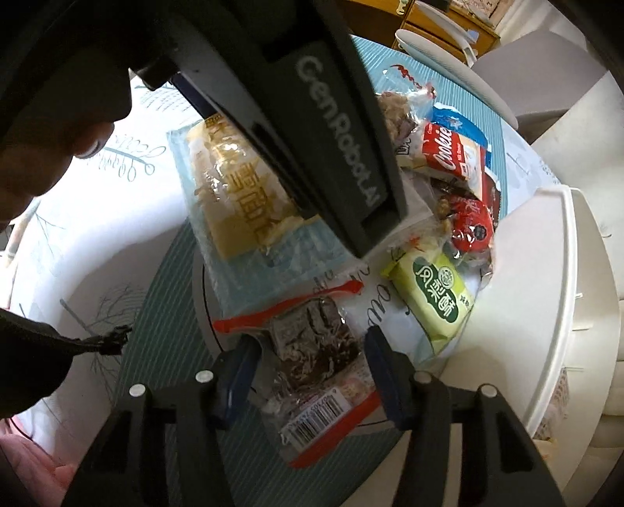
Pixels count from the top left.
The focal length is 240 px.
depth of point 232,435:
12.0 cm
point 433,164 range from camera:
15.0 cm
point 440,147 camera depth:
15.0 cm
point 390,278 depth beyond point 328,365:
3.3 cm
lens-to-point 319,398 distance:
10.2 cm
